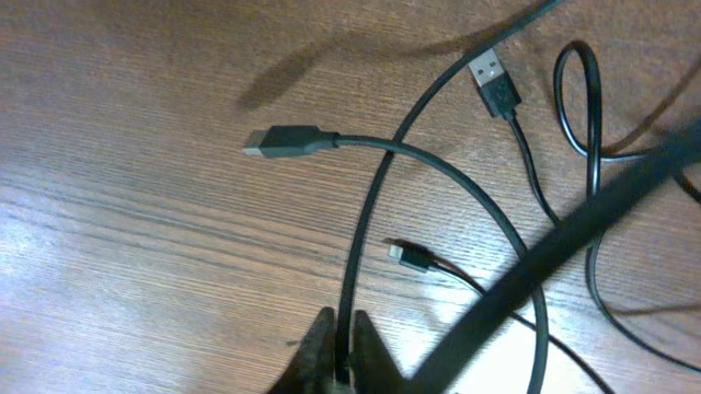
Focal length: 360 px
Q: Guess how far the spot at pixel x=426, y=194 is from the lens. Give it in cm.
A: 18.7 centimeters.
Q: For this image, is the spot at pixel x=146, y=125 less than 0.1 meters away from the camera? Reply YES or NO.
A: NO
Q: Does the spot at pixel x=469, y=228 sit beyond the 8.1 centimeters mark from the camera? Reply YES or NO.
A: YES
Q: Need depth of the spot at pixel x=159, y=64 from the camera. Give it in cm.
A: 18.2 centimeters.
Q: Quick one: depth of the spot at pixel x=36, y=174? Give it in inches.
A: I'd estimate 8.2 inches.
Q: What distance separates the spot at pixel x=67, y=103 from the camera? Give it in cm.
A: It's about 19.4 centimeters away.
